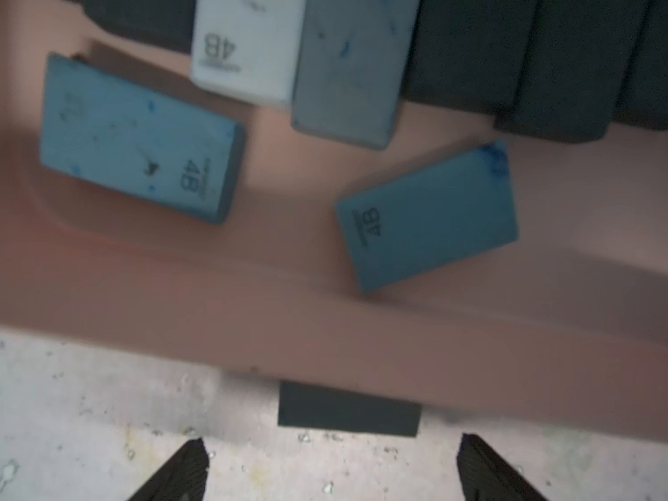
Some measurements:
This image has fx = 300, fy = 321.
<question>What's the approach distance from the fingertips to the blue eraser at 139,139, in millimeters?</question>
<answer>17mm.</answer>
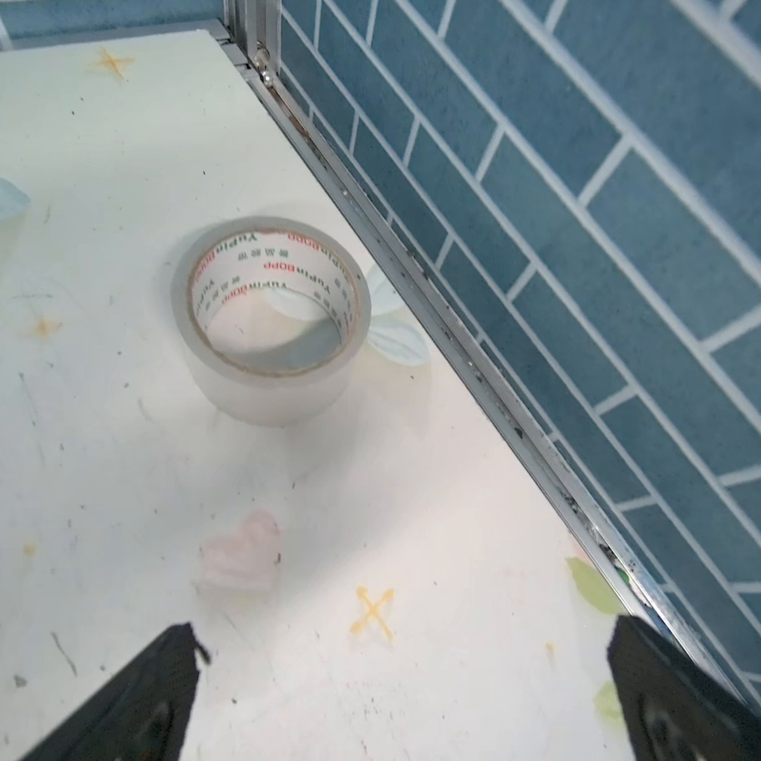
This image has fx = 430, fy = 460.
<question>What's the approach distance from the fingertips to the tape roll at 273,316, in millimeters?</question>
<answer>187mm.</answer>
